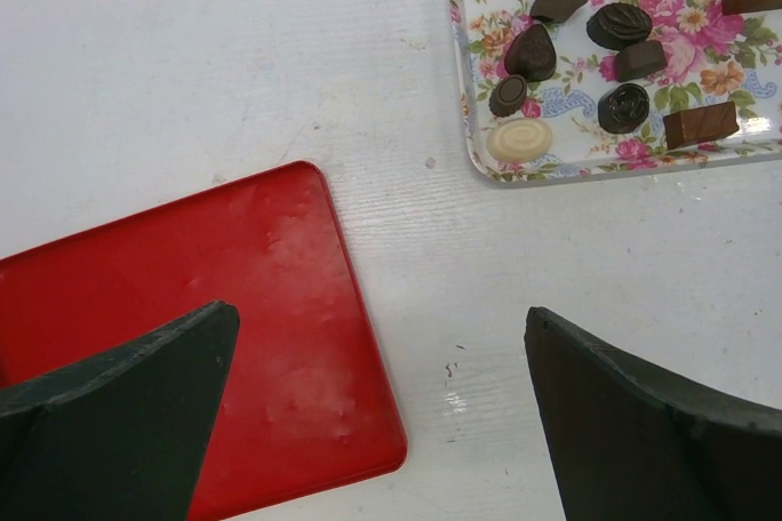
Input: Advance the TCP 10 in along its approach direction: would it remain short of the chocolate seen at (702, 125)? Return a boolean.
Output: false
Input: What is the depth gap between the gripper fingertips and the shallow red plastic lid, along the approach direction only?
Output: roughly 5.0 in
Input: Which direction, left or right, aligns the end effector with the shallow red plastic lid?
Output: left
Input: distance left right from fingers to the chocolate seen at (702, 125)?
Output: right 7.2 in
